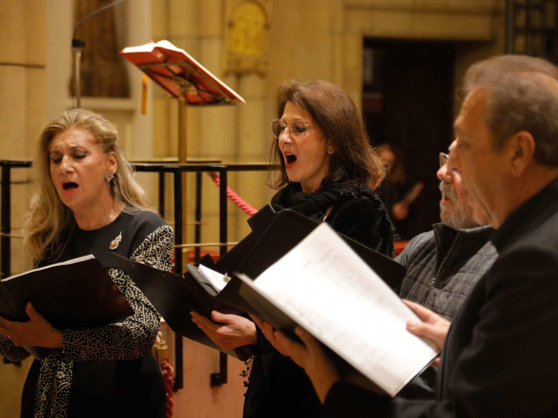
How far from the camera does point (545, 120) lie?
4.01ft

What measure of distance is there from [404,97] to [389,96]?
0.63 ft

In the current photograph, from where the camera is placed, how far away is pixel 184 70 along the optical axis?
4.32 m

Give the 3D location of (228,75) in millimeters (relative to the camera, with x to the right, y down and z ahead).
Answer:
(-442, -1176, 6334)

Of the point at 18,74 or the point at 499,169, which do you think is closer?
the point at 499,169

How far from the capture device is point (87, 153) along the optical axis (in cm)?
253

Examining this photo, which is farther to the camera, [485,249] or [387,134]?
[387,134]

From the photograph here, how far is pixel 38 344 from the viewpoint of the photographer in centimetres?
222

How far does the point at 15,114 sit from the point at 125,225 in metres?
2.16

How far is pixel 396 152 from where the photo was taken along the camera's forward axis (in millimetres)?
6948

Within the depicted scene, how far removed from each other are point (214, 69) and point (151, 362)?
4.25 metres

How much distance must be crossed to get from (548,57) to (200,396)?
5007 millimetres

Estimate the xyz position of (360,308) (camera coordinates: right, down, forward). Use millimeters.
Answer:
(148, 182, 1312)

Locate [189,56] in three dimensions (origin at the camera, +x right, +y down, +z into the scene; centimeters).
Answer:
(-50, -85, 400)

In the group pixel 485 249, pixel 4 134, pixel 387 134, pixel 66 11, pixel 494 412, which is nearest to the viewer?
pixel 494 412

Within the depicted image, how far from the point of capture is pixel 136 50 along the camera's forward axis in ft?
13.6

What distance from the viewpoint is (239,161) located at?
6.48m

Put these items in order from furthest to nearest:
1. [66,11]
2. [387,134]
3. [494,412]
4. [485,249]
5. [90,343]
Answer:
[387,134] → [66,11] → [90,343] → [485,249] → [494,412]

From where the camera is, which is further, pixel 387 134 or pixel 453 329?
pixel 387 134

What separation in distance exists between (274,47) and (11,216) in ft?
10.4

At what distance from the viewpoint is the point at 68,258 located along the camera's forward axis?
8.22ft

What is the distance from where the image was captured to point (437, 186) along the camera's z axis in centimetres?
778

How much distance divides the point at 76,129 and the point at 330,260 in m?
1.55
